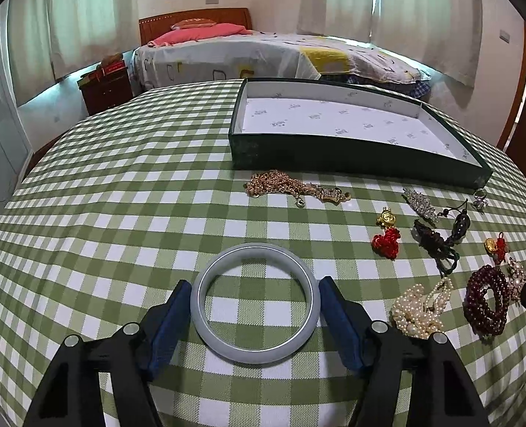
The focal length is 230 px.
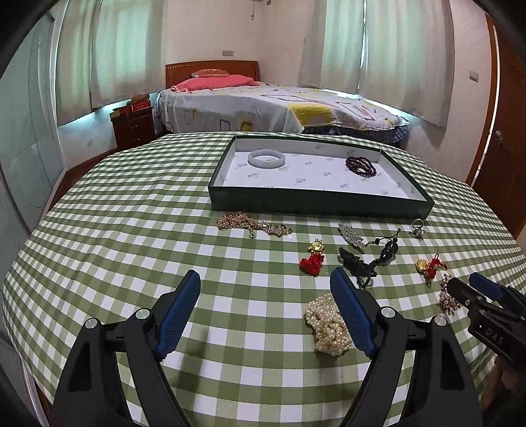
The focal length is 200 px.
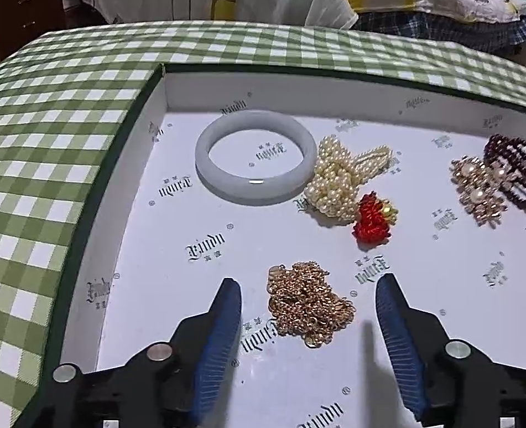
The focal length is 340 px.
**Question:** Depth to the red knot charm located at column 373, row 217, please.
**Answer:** 156mm

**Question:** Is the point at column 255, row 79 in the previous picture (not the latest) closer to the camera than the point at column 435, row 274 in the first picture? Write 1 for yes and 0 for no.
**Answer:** 0

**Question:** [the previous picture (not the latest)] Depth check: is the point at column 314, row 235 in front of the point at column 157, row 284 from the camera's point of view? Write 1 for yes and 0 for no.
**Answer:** 0

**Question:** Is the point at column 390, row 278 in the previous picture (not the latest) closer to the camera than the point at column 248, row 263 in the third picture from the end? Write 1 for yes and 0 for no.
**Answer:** 0

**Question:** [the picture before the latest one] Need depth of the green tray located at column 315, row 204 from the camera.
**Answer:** 239mm

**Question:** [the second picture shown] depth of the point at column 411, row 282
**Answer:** 169mm

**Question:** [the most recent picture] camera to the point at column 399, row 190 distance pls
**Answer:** 184mm

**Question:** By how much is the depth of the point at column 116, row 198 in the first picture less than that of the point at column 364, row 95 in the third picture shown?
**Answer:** 37mm

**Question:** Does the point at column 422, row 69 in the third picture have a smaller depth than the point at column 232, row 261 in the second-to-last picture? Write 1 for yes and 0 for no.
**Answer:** 0

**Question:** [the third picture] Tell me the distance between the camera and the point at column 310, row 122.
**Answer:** 218mm

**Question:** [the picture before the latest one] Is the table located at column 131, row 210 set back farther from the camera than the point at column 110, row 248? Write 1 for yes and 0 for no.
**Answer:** 1

